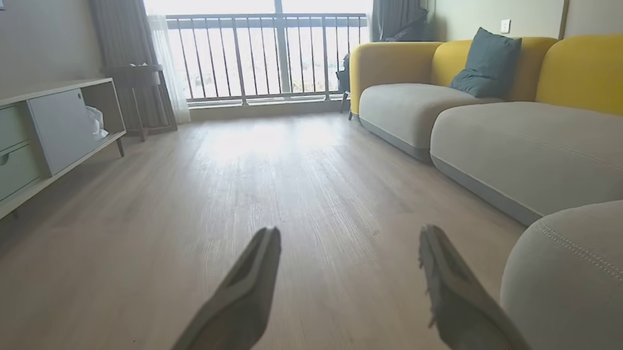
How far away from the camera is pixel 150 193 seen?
5.925 feet

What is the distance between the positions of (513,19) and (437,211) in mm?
1649

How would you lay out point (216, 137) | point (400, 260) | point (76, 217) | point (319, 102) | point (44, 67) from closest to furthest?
point (400, 260) → point (76, 217) → point (44, 67) → point (216, 137) → point (319, 102)

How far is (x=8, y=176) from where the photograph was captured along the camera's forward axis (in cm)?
136.5

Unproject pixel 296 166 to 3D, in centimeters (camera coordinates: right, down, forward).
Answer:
(-8.2, -4.4, 205.7)

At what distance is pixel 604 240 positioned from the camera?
479mm

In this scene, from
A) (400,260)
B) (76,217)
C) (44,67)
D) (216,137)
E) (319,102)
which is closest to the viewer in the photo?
(400,260)

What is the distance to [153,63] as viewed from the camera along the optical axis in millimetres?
3226

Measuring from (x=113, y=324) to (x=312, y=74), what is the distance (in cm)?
327.1

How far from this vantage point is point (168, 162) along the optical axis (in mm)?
2305

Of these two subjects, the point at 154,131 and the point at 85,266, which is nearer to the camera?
the point at 85,266

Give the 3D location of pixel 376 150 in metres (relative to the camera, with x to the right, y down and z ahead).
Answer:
(0.413, -0.153, 2.267)

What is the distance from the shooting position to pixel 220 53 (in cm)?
361.7

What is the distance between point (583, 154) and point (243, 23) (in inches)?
129.49

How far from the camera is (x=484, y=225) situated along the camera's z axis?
125.2 centimetres

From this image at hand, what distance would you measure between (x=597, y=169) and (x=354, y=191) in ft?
3.194

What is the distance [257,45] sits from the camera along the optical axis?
3.654 meters

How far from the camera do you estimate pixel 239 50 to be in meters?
3.642

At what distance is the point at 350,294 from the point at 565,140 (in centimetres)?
80.7

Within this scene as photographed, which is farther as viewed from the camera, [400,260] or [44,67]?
[44,67]

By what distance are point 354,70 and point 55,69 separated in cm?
202.2

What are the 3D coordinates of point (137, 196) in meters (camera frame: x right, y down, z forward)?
(-0.810, 0.106, 1.798)

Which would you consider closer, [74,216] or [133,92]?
[74,216]
